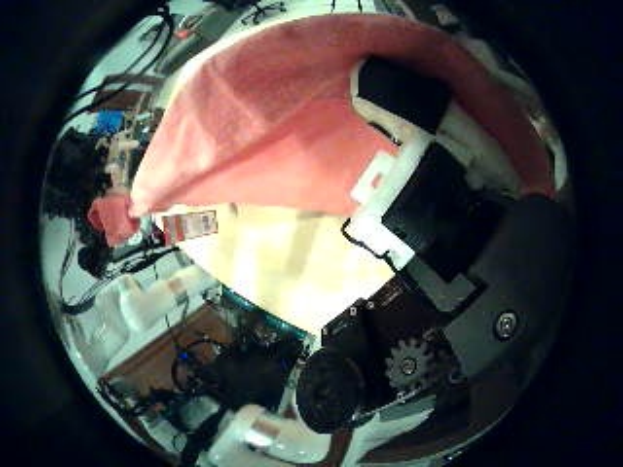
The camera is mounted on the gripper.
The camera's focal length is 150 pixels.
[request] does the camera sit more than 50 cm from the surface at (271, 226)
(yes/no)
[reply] No.
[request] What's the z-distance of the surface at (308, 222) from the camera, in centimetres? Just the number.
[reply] 23.6
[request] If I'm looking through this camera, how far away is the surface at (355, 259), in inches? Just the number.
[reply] 8.8
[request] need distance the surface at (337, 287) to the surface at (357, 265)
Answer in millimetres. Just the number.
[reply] 55
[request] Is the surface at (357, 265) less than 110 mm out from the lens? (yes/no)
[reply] No.
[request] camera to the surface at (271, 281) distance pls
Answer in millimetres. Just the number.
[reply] 294
